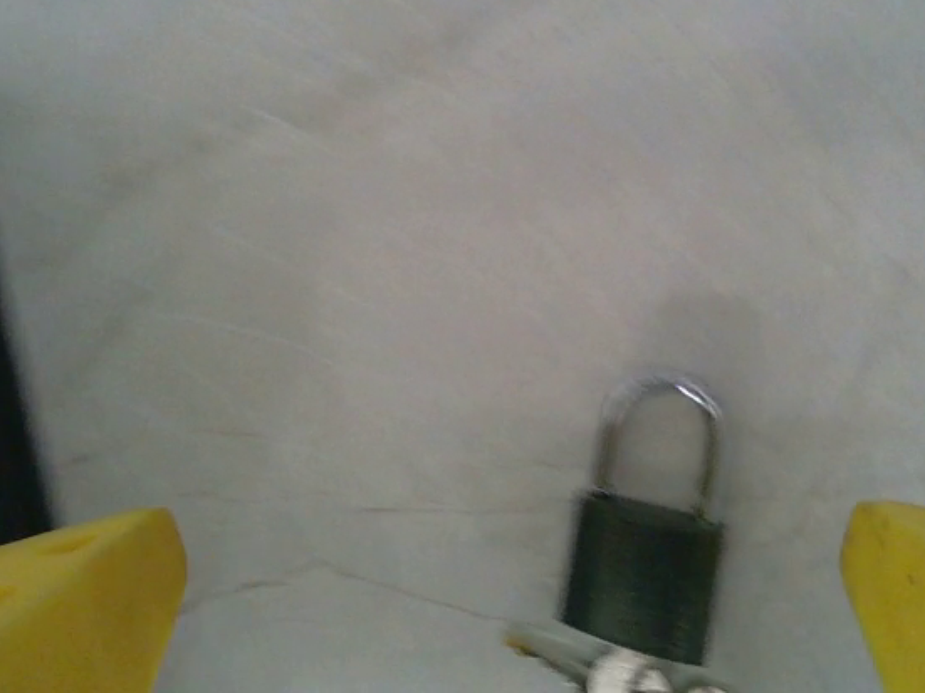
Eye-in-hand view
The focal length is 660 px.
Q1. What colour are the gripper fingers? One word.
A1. Yellow

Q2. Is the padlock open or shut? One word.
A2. Shut

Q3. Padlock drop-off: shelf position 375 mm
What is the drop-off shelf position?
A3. The drop-off shelf position is 375 mm.

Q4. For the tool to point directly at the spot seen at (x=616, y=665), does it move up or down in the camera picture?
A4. down

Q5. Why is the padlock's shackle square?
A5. The padlock's shackle isn't square; it is a rounded U shape.

